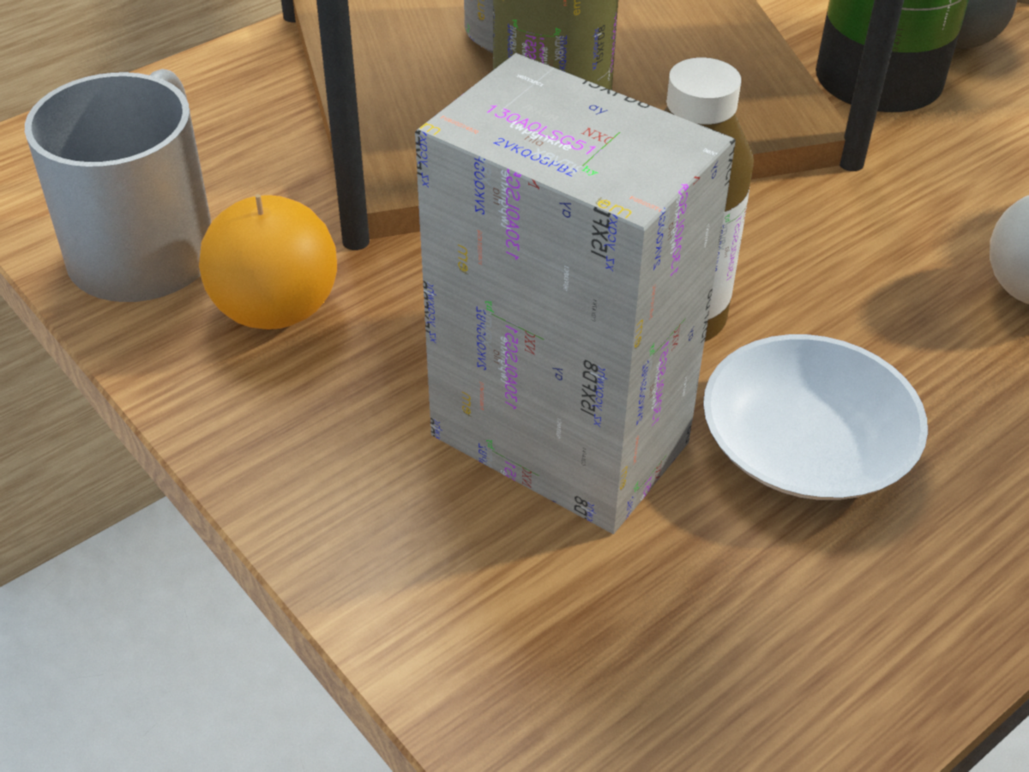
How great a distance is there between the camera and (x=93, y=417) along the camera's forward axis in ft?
4.64

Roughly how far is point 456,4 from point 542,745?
1.624 ft

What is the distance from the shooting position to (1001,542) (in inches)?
22.27

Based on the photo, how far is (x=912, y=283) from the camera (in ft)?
2.23

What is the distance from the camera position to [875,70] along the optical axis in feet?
2.28

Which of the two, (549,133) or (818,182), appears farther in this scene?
(818,182)

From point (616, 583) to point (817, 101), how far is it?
344 millimetres

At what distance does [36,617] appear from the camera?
144.3 centimetres

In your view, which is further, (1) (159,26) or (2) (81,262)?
(1) (159,26)

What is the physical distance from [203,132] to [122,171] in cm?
16.0

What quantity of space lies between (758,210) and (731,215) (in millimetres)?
129

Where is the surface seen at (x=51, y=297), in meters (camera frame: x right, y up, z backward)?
(-0.229, 0.044, -0.666)

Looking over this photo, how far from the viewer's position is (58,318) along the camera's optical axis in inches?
25.79

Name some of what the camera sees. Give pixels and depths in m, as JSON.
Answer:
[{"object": "box", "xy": [568, 281], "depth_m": 0.486}, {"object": "bowl", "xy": [815, 417], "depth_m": 0.609}]

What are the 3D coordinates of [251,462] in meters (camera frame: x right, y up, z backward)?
(-0.116, -0.034, -0.592)

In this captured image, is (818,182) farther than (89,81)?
Yes

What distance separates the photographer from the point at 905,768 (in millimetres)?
493

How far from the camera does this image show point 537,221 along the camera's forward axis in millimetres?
476
